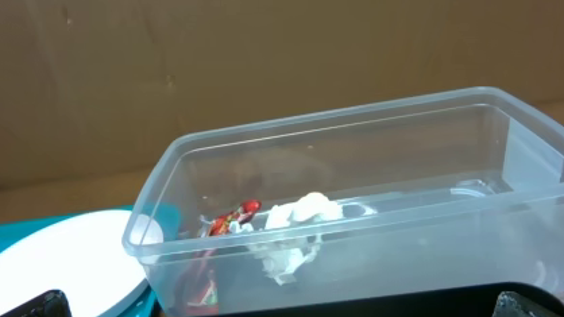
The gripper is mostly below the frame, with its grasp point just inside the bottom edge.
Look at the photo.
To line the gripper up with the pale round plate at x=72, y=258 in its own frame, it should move 8.5 inches left and 8.4 inches down.
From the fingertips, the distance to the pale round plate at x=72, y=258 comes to 16.6 inches.
